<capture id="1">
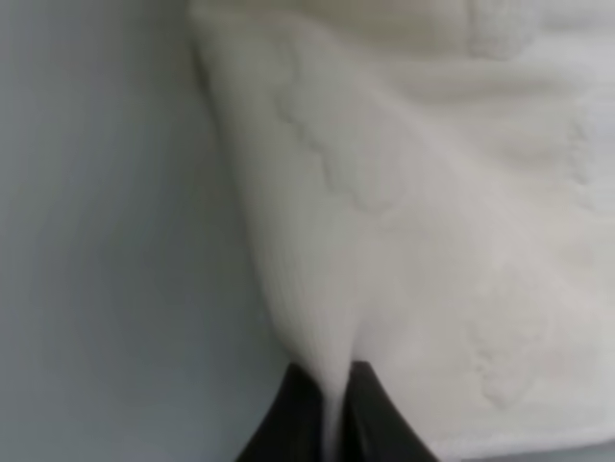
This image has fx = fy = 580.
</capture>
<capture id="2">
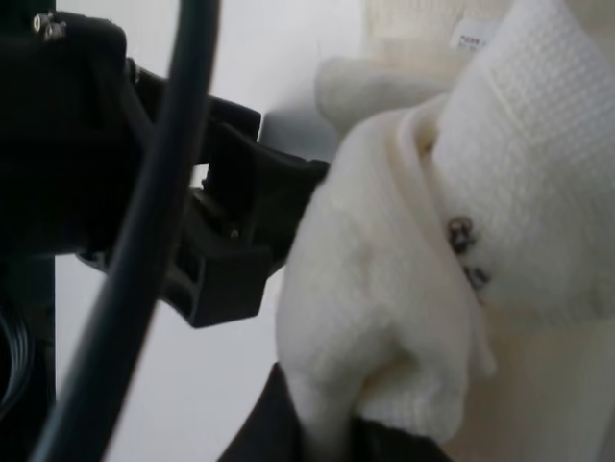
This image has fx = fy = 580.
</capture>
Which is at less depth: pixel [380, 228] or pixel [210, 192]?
pixel [380, 228]
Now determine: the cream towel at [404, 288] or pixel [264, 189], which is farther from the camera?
pixel [264, 189]
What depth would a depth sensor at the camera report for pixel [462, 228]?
10.2 cm
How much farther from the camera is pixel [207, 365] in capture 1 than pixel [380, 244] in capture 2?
7.7 cm
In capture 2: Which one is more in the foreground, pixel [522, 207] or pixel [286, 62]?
pixel [522, 207]
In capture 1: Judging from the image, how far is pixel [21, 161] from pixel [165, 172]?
3.6 cm
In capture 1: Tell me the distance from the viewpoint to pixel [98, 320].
16.5 cm
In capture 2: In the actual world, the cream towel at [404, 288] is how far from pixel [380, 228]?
1.0 cm
